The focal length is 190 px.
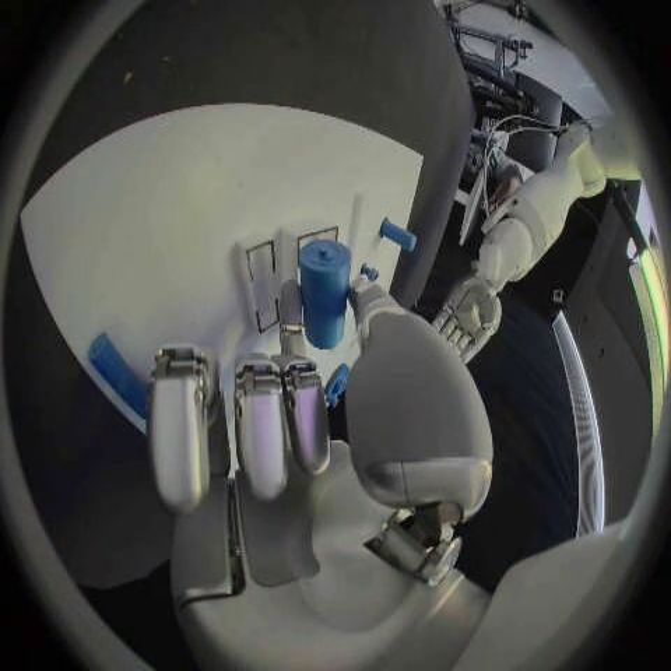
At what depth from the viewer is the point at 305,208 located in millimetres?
131

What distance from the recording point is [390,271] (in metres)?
0.316

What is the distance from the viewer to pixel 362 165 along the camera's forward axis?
5.89 inches

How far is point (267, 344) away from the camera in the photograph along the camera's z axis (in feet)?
0.547

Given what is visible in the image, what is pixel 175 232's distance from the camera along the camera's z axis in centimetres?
7.3

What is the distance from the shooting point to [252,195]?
97 mm

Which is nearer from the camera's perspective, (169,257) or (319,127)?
(169,257)

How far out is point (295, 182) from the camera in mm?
114

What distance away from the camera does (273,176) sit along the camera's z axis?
0.101 metres

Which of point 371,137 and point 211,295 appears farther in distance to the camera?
point 371,137

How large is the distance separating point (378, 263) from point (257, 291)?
0.186 metres

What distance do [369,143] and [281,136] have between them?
9.7 cm

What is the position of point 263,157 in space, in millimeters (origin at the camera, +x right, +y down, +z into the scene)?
(-40, -85, 90)

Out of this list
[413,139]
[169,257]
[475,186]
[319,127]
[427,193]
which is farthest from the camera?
[475,186]

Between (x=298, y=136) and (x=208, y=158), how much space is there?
6.0cm

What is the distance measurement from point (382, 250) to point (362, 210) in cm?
8.1

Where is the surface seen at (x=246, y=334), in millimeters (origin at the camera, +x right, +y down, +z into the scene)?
(-68, 0, 143)
